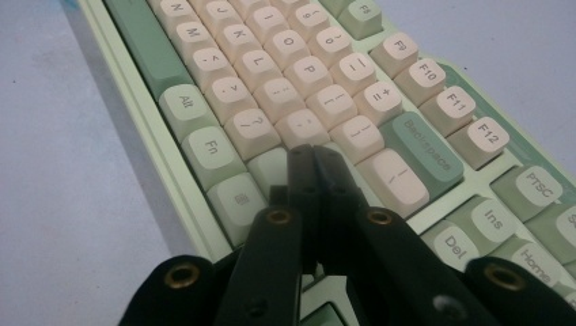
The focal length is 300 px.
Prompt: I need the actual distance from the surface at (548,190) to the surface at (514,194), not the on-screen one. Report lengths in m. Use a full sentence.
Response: The distance of the surface at (548,190) from the surface at (514,194) is about 0.011 meters.

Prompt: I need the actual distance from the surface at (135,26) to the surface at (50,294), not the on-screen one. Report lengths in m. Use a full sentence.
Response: The distance of the surface at (135,26) from the surface at (50,294) is about 0.114 meters.

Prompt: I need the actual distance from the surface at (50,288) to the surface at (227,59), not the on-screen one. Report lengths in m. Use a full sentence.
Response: The distance of the surface at (50,288) from the surface at (227,59) is about 0.114 meters.

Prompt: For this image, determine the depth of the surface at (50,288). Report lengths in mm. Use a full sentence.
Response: The depth of the surface at (50,288) is 104 millimeters.

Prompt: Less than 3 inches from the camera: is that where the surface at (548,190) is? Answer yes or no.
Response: No.

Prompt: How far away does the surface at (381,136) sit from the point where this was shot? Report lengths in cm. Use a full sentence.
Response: The depth of the surface at (381,136) is 12.2 centimeters.

